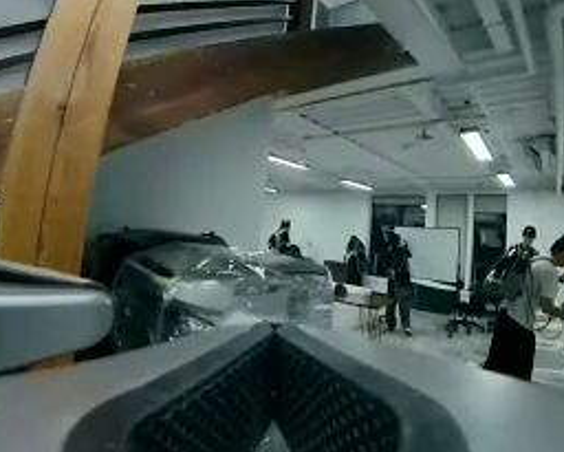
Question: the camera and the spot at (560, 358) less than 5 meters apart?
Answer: yep

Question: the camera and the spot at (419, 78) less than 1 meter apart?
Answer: nope

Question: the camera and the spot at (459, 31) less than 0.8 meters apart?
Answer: nope

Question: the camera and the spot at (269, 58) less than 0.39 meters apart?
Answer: nope

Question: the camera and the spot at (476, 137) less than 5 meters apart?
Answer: yep

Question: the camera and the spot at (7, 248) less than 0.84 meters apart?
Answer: yep

